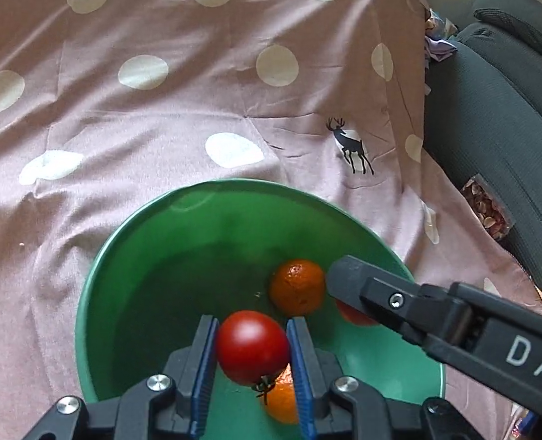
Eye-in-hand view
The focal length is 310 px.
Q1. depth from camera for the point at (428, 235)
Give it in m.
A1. 0.412 m.

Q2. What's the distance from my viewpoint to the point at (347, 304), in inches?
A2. 4.5 in.

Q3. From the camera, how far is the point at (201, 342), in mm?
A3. 96 mm.

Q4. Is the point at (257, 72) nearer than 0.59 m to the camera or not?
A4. Yes.

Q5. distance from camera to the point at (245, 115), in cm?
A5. 40.4 cm.

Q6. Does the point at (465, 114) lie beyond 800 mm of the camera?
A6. No.

